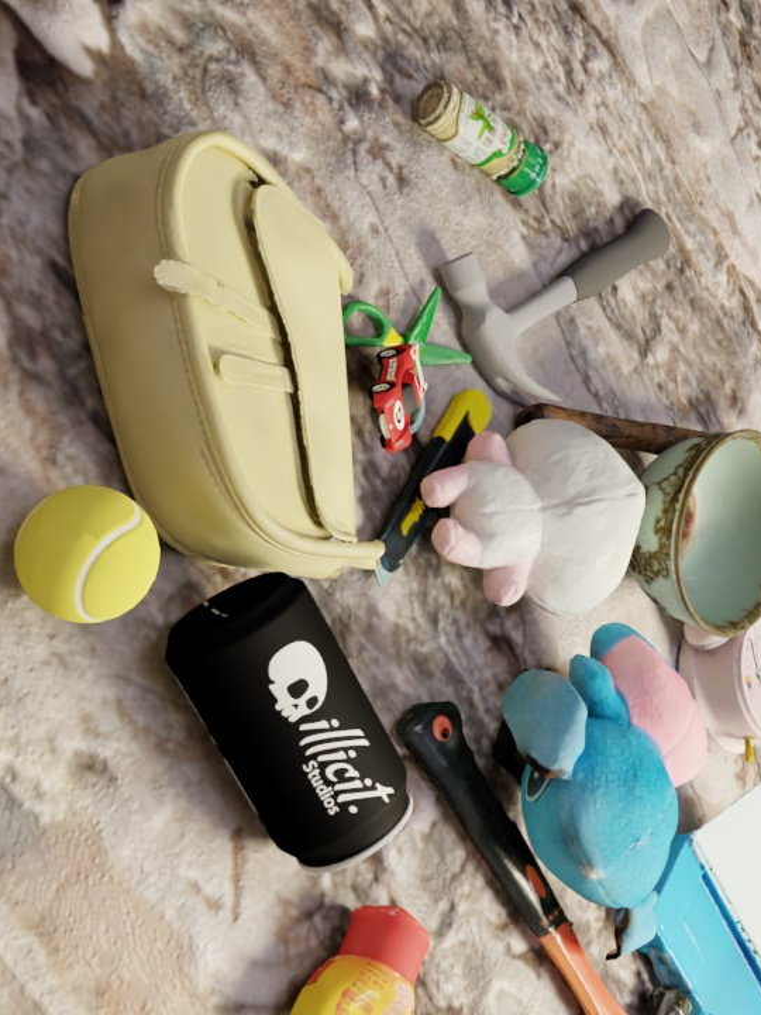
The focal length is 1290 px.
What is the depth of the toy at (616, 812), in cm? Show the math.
Edge pixels: (612, 623), (612, 959)
Actual size ≈ 22.1 cm
Apparent size = 959 − 623 = 336 px
Distance = focal length × actual size ÷ apparent size = 1290 × 22.1 ÷ 336 = 84.8 cm
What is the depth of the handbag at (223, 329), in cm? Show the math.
Edge pixels: (186, 133), (280, 573)
Actual size ≈ 24.5 cm
Apparent size = √((280 − 186)² + (573 − 133)²) = 450 px
Distance = focal length × actual size ÷ apparent size = 1290 × 24.5 ÷ 450 = 70.2 cm
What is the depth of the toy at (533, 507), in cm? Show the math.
Edge pixels: (422, 497), (645, 497)
Actual size ≈ 14.9 cm
Apparent size = 645 − 422 = 223 px
Distance = focal length × actual size ÷ apparent size = 1290 × 14.9 ÷ 223 = 86.2 cm
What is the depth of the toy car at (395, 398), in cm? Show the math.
Edge pixels: (385, 346), (406, 448)
Actual size ≈ 6.4 cm
Apparent size = √((406 − 385)² + (448 − 346)²) = 104 px
Distance = focal length × actual size ÷ apparent size = 1290 × 6.4 ÷ 104 = 79.4 cm
